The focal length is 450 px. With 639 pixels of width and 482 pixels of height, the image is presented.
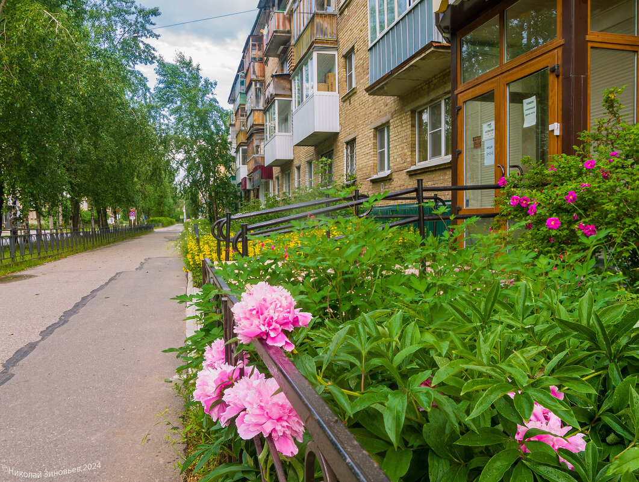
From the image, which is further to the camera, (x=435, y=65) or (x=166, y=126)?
(x=166, y=126)

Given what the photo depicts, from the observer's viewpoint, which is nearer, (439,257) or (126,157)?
(439,257)

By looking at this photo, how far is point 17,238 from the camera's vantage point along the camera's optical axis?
43.2 feet

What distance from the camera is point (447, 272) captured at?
2.24m

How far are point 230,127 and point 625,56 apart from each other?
50769 mm

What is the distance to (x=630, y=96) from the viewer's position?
4.95 meters

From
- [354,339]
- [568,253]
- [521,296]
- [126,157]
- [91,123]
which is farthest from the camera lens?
[126,157]

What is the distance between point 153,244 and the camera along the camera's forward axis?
24000 millimetres

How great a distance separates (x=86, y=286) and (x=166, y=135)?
20301 mm

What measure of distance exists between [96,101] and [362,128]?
9477 mm

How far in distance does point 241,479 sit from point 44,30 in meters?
14.1

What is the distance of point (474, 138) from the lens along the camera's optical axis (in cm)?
673

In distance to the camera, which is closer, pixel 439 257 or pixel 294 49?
pixel 439 257

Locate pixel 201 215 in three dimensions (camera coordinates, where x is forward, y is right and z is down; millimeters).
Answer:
(34531, -9152, -1961)

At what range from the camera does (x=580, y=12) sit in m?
5.04

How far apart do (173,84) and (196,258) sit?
28205 mm

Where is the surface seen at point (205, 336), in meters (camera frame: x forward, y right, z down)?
(2.47, -0.63, 0.53)

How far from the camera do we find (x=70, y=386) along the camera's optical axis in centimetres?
391

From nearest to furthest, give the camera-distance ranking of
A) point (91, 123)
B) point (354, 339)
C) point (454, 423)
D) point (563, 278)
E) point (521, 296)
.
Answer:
1. point (454, 423)
2. point (354, 339)
3. point (521, 296)
4. point (563, 278)
5. point (91, 123)

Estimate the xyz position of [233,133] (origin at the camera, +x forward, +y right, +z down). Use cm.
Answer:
(5122, -990, -1240)

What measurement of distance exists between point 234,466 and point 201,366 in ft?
5.56

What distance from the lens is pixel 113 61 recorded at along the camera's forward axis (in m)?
18.9

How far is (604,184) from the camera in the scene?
3.43 m
